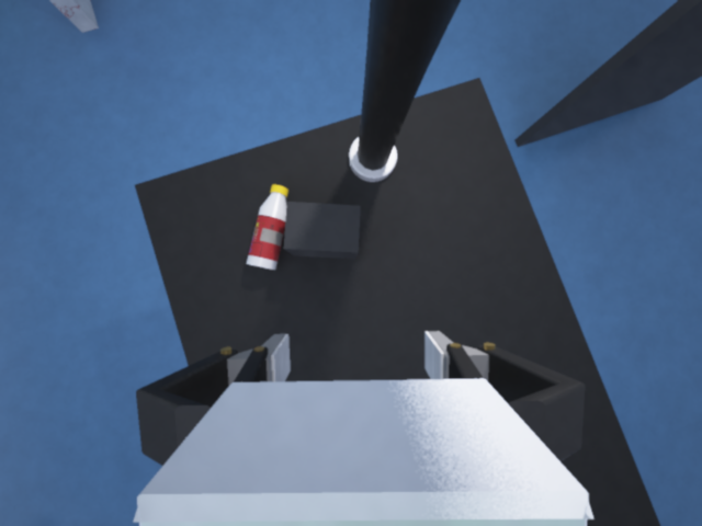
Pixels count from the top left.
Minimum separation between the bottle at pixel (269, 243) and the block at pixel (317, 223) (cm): 1.2
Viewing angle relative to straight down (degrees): 5
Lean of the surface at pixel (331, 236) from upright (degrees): 90
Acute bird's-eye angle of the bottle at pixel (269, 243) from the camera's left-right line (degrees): 78
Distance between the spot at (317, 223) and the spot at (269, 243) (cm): 10.3
